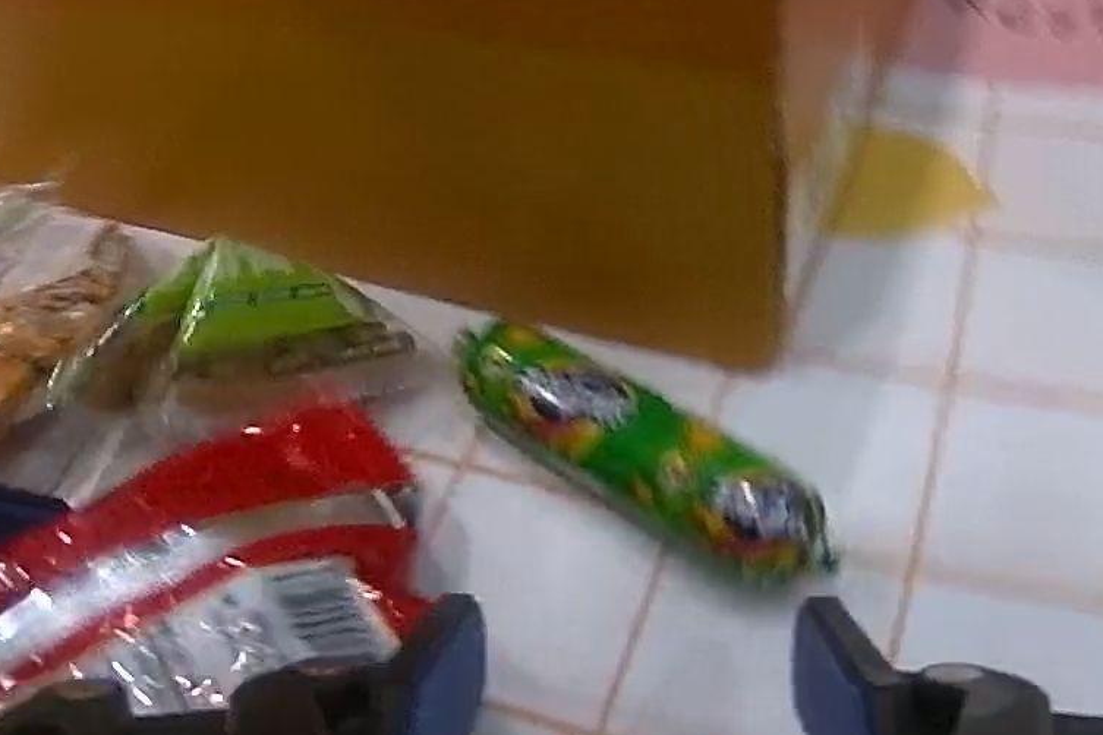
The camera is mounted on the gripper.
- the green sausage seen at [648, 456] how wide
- Around 2.3 cm
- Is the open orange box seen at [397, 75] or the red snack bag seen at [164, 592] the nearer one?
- The red snack bag
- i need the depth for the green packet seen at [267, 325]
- Around 20.9 cm
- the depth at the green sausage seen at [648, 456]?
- Around 20.3 cm
